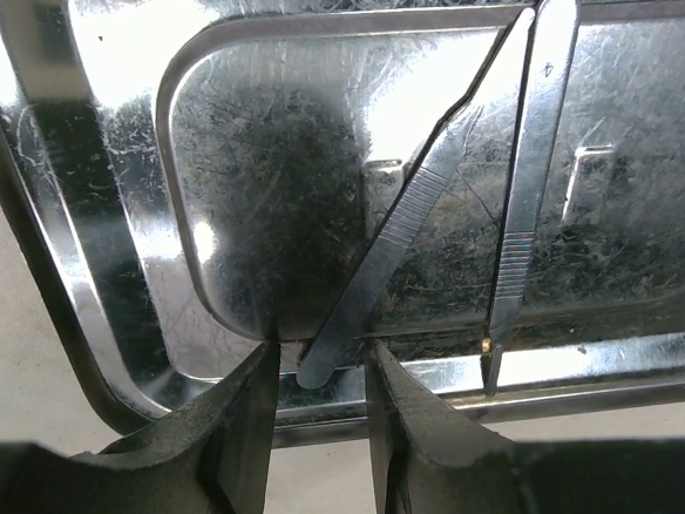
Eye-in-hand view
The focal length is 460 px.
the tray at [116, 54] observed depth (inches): 4.1
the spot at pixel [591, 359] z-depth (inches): 6.3
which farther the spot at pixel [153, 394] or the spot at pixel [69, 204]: spot at pixel [153, 394]
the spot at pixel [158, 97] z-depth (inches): 4.3
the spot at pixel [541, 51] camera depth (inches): 4.4
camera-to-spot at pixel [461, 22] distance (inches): 4.2
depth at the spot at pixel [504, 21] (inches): 4.3
